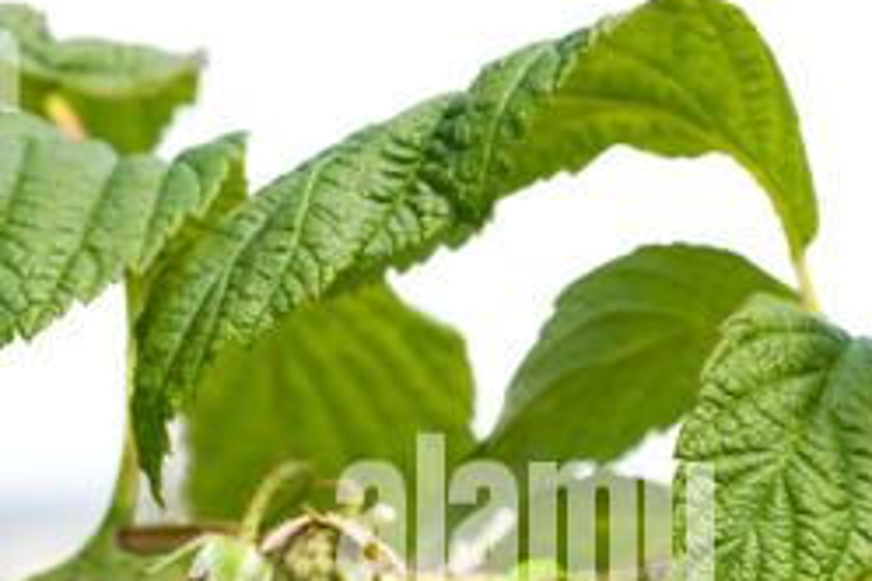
### From the camera, how far is the green serrated leaf at [464, 180]? No need to be exact.
27 cm

